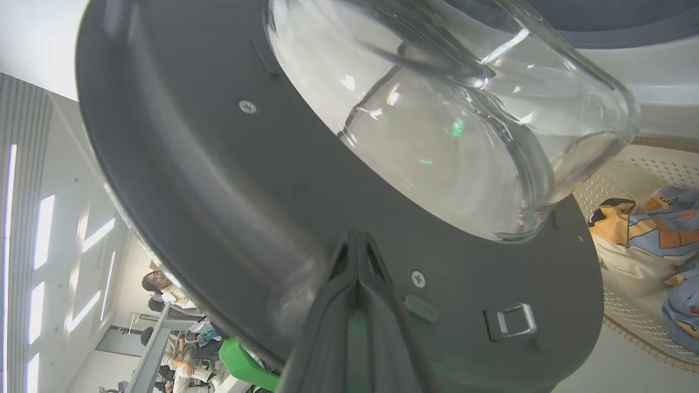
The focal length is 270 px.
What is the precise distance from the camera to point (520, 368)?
12.9 cm

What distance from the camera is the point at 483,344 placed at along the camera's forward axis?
0.13m

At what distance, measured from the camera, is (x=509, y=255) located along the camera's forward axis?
165mm

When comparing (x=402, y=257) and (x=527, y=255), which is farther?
(x=527, y=255)

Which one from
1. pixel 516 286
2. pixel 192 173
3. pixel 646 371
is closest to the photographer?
pixel 192 173

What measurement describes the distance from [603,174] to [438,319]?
17.91 inches

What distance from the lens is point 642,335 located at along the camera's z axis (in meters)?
0.36

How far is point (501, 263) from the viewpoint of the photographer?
157mm

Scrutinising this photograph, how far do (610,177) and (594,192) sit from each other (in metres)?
0.03

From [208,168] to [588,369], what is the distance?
592 mm

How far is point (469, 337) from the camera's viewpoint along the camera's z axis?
4.95 inches

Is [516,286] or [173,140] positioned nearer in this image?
[173,140]

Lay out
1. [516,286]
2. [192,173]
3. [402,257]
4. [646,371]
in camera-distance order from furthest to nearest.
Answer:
1. [646,371]
2. [516,286]
3. [402,257]
4. [192,173]

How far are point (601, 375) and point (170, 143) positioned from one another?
0.60 m

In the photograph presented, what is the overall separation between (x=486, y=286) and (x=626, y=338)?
438 mm

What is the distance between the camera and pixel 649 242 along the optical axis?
32.3 centimetres

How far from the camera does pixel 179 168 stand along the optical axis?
10.5 cm

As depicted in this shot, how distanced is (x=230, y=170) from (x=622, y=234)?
1.580 ft

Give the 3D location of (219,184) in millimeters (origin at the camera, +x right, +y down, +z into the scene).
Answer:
(-50, -5, 104)

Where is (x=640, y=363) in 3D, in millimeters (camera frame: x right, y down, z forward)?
(406, 233, 352)

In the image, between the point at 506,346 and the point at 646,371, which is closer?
the point at 506,346

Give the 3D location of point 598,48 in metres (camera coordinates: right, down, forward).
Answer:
(0.247, -0.147, 0.257)

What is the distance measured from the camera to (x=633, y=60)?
0.26 metres
